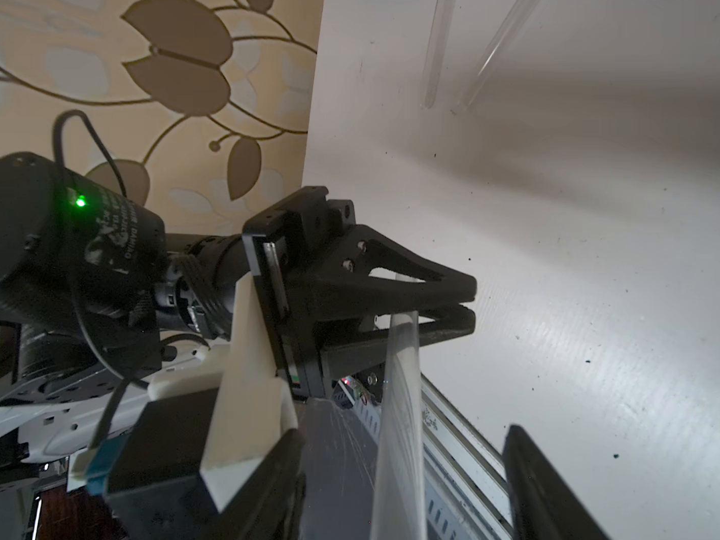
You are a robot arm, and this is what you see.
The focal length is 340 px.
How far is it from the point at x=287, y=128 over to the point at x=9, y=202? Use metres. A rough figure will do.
Approximately 0.53 m
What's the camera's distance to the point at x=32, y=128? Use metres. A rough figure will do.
Approximately 0.50 m
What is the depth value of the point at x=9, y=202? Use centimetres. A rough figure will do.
Approximately 16 cm
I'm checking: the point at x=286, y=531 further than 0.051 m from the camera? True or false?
True
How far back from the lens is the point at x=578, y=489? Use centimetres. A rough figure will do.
Approximately 24 cm
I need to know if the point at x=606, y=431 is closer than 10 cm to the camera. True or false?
False
